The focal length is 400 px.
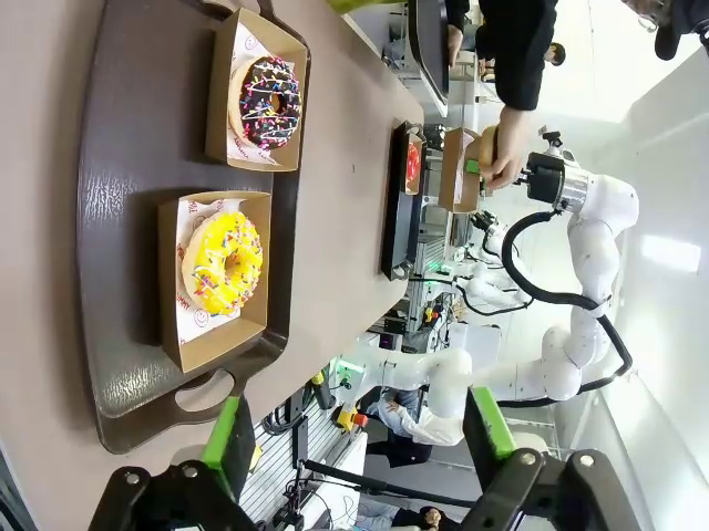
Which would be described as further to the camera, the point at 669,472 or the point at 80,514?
the point at 669,472

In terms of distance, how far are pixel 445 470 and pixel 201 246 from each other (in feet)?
14.50

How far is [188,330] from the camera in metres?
0.34

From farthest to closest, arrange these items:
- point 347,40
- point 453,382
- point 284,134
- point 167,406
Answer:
1. point 453,382
2. point 347,40
3. point 284,134
4. point 167,406

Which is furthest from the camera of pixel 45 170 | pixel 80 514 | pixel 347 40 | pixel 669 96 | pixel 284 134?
pixel 669 96

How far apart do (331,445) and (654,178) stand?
4.04 m

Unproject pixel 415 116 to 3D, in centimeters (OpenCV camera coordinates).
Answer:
(17.6, -43.8, 107.2)

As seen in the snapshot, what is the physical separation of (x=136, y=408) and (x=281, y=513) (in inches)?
31.55

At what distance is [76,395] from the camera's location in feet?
0.78

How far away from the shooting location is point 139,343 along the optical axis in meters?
0.29

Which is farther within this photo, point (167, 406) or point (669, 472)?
point (669, 472)

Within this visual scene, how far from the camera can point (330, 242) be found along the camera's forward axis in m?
0.65

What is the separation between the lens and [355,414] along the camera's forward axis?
1.27 m

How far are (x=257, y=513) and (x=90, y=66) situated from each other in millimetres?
916

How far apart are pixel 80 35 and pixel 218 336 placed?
292mm

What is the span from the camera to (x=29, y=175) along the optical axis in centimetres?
18.6

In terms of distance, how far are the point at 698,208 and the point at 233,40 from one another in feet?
11.78

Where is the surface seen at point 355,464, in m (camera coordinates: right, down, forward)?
(0.005, 0.719, 1.373)

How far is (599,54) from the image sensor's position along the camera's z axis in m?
3.62

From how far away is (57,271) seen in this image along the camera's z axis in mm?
217

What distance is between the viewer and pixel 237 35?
32.8 cm

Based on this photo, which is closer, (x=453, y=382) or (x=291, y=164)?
(x=291, y=164)

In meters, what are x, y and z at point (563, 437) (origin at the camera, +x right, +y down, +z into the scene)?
(2.683, 2.137, 4.341)
